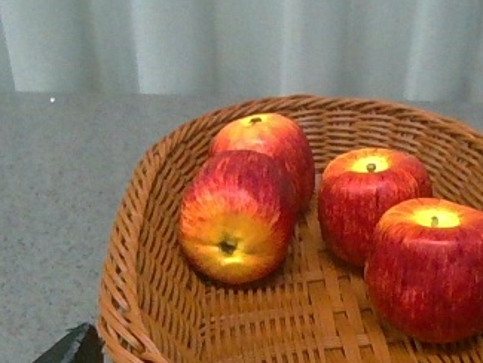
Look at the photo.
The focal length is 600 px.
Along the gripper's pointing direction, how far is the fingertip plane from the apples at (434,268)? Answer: 5.7 inches
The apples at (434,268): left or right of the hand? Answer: right
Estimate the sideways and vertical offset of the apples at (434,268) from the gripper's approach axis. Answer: right: 2.4 inches; down: 3.6 inches
